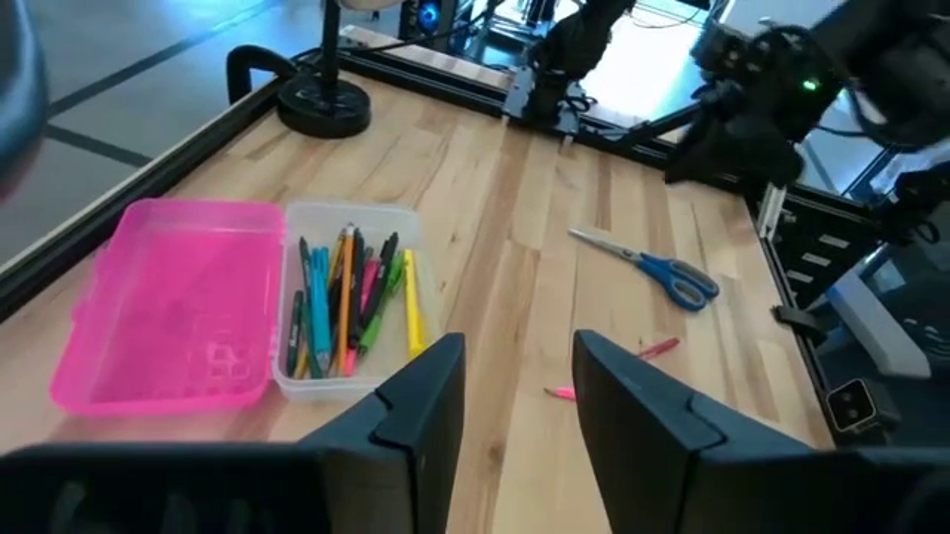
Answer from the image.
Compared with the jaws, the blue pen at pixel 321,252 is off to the left.
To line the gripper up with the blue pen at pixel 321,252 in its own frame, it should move 16 centimeters to the left and 9 centimeters down.
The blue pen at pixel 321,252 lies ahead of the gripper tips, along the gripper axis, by 34 centimeters.
